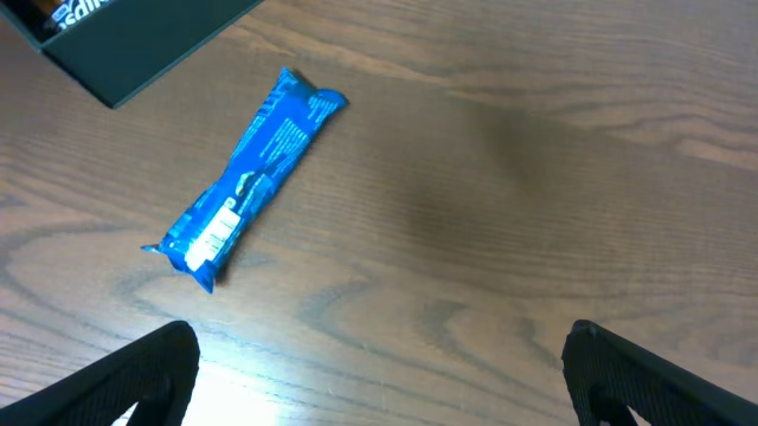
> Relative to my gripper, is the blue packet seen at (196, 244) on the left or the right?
left
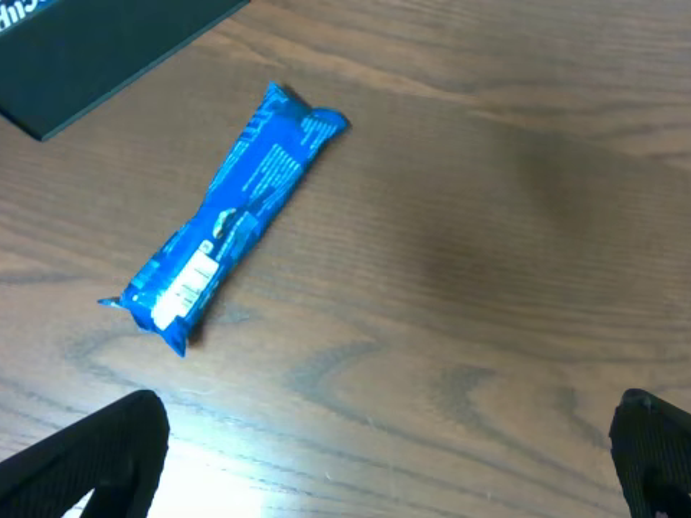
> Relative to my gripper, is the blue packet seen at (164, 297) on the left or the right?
left
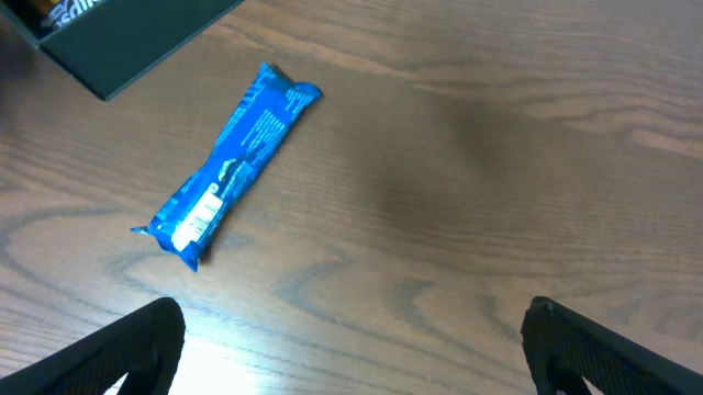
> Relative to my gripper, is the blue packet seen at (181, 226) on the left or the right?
left
